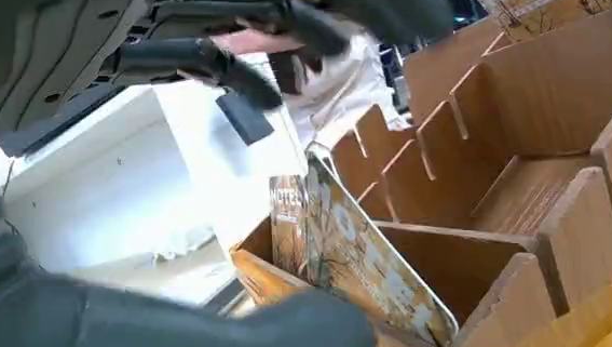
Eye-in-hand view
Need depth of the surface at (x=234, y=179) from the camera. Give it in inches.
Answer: about 19.4 in
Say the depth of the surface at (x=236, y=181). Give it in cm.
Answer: about 49.5 cm
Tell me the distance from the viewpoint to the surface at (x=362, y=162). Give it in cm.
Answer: about 27.4 cm
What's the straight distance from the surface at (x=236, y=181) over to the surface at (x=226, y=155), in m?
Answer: about 0.029 m
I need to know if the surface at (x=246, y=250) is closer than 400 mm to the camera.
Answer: yes
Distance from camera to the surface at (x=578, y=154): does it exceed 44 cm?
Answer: no
